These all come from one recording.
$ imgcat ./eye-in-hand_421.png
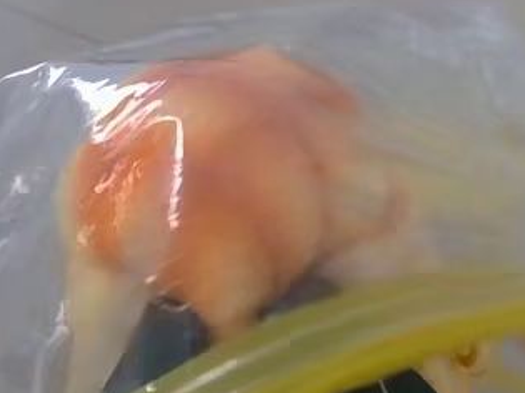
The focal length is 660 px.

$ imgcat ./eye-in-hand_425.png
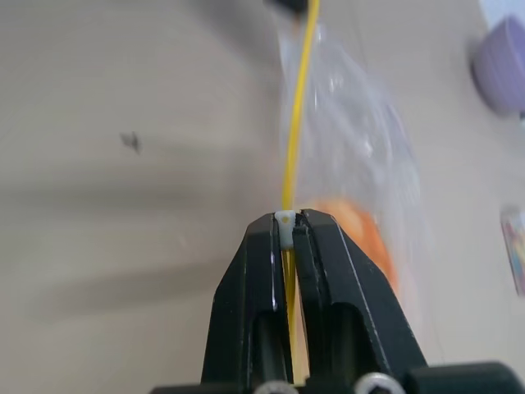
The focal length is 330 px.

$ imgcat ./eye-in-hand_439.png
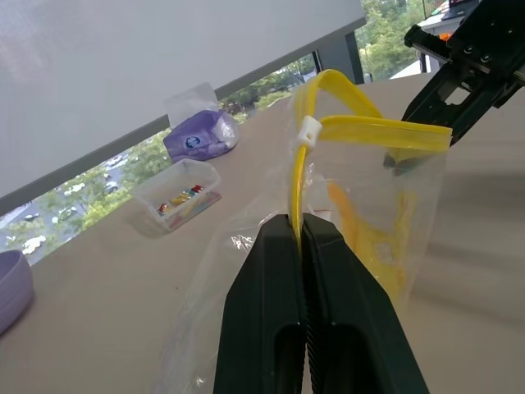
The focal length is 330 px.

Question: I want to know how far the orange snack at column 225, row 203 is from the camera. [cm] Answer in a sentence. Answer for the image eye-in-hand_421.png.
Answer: The orange snack at column 225, row 203 has a depth from the camera of 7.9 centimeters.

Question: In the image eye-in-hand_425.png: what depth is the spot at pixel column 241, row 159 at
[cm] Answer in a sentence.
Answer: The spot at pixel column 241, row 159 lies at roughly 17.6 centimeters from the camera.

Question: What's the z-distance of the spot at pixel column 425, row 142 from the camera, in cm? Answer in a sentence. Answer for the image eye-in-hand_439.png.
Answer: From where the picture was taken, the spot at pixel column 425, row 142 is about 14.6 centimeters away.

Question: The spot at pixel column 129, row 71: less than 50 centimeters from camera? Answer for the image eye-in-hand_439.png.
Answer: No.

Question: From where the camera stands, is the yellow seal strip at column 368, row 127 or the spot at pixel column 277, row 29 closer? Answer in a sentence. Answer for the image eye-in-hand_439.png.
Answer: For the yellow seal strip at column 368, row 127 versus the spot at pixel column 277, row 29, closer to the camera is the yellow seal strip at column 368, row 127.

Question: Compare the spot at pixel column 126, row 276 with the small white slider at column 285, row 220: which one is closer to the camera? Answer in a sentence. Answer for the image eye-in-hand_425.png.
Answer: Of the small white slider at column 285, row 220 and the spot at pixel column 126, row 276, the one nearer the lens is the small white slider at column 285, row 220.

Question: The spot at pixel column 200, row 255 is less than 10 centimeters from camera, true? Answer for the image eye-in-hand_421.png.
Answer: Yes.

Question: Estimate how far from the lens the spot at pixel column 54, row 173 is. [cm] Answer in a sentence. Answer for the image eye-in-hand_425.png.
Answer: Relative to the camera, the spot at pixel column 54, row 173 sits at a depth of 12.3 centimeters.

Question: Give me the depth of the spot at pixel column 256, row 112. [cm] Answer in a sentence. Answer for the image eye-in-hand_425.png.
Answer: The spot at pixel column 256, row 112 lies at roughly 18.9 centimeters from the camera.

